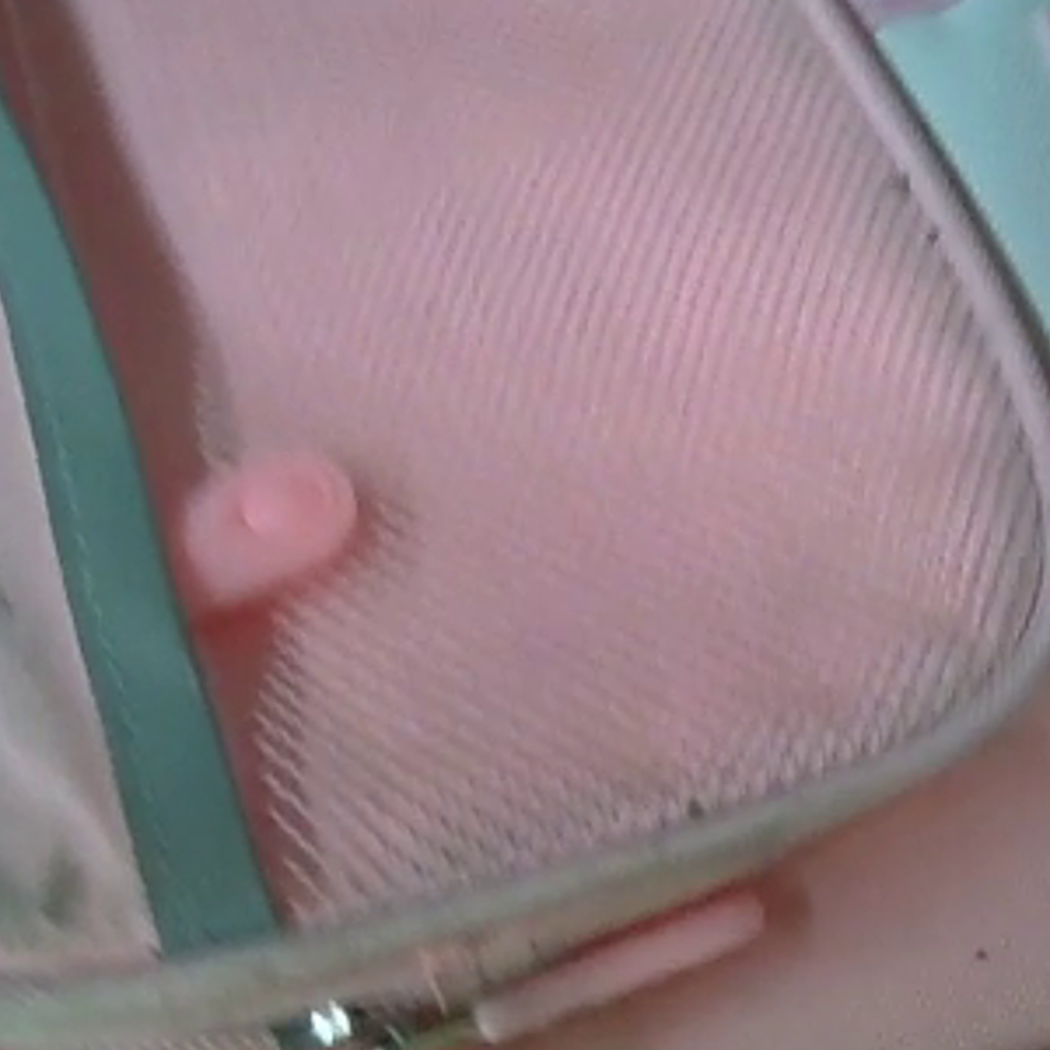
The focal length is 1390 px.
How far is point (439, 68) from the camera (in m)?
0.17
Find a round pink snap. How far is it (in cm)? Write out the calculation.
Pixel: (264, 526)
Endpoints: (179, 559), (355, 500)
Apparent size = √((355 − 179)² + (559 − 500)²) = 186 px
Real size ≈ 1.8 cm
Distance = focal length × real size / apparent size = 1390 × 1.8 / 186 = 13.5 cm
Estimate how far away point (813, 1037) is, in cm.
12.8
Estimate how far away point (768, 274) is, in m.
0.16
